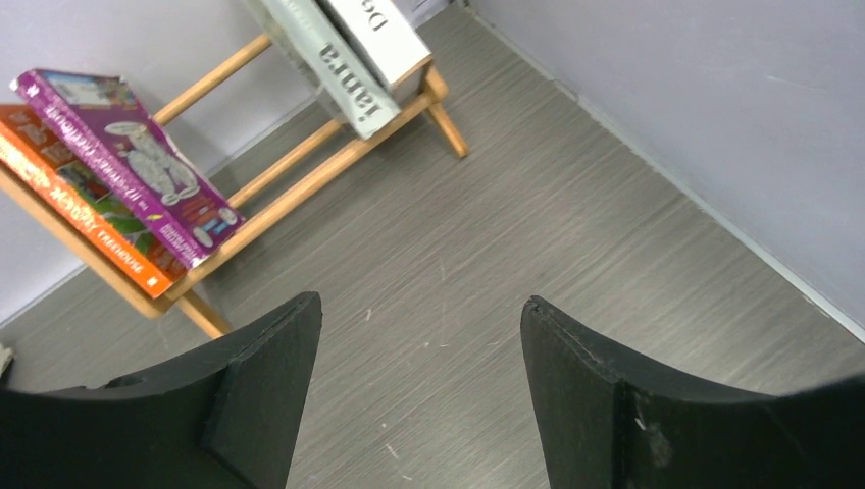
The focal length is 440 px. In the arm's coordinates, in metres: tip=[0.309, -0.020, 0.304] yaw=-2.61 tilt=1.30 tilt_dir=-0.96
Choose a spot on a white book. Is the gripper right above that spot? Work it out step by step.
White book: at (370, 22)
Spot straight below the gripper: (507, 393)
Gap right in the image ~ -0.065 m
Gap up in the image ~ 0.260 m
Image right, in the arm's axes = (cos(yaw), sin(yaw)) = (cos(-2.61), sin(-2.61)) = (-0.862, -0.507)
Image up, in the arm's axes = (-sin(yaw), cos(yaw)) = (0.507, -0.862)
Move = gap right * image right + gap up * image up = -0.065 * (-0.862, -0.507) + 0.260 * (0.507, -0.862) = (0.188, -0.191) m
New position = tip + move = (0.309, -0.020) + (0.188, -0.191) = (0.497, -0.211) m
Length of the move = sqrt(0.188**2 + (-0.191)**2) = 0.268 m
Lined up (within 0.02 m)? 0.268 >= 0.02, so no
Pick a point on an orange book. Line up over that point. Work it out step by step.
Orange book: at (37, 157)
Spot straight below the gripper: (507, 393)
Gap right in the image ~ -0.345 m
Gap up in the image ~ 0.171 m
Image right, in the arm's axes = (cos(yaw), sin(yaw)) = (cos(-2.61), sin(-2.61)) = (-0.862, -0.507)
Image up, in the arm's axes = (-sin(yaw), cos(yaw)) = (0.507, -0.862)
Move = gap right * image right + gap up * image up = -0.345 * (-0.862, -0.507) + 0.171 * (0.507, -0.862) = (0.384, 0.028) m
New position = tip + move = (0.309, -0.020) + (0.384, 0.028) = (0.693, 0.008) m
Length of the move = sqrt(0.384**2 + 0.028**2) = 0.385 m
Lined up before moving (within 0.02 m)? 0.385 >= 0.02, so no
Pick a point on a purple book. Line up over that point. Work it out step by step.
Purple book: at (88, 106)
Spot straight below the gripper: (507, 393)
Gap right in the image ~ -0.322 m
Gap up in the image ~ 0.226 m
Image right, in the arm's axes = (cos(yaw), sin(yaw)) = (cos(-2.61), sin(-2.61)) = (-0.862, -0.507)
Image up, in the arm's axes = (-sin(yaw), cos(yaw)) = (0.507, -0.862)
Move = gap right * image right + gap up * image up = -0.322 * (-0.862, -0.507) + 0.226 * (0.507, -0.862) = (0.392, -0.032) m
New position = tip + move = (0.309, -0.020) + (0.392, -0.032) = (0.701, -0.052) m
Length of the move = sqrt(0.392**2 + (-0.032)**2) = 0.393 m
Lined up before moving (within 0.02 m)? 0.393 >= 0.02, so no
